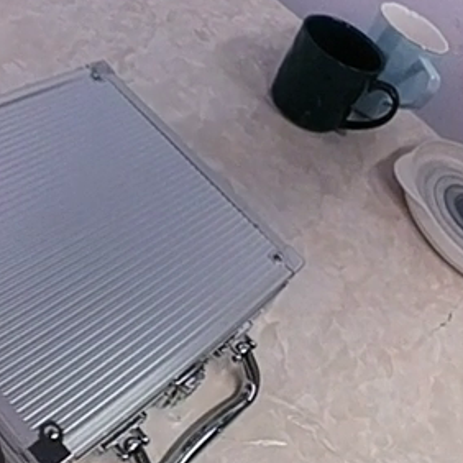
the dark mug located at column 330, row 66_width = 121mm
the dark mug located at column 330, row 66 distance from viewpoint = 508mm
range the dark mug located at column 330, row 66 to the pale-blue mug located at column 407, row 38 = 97mm
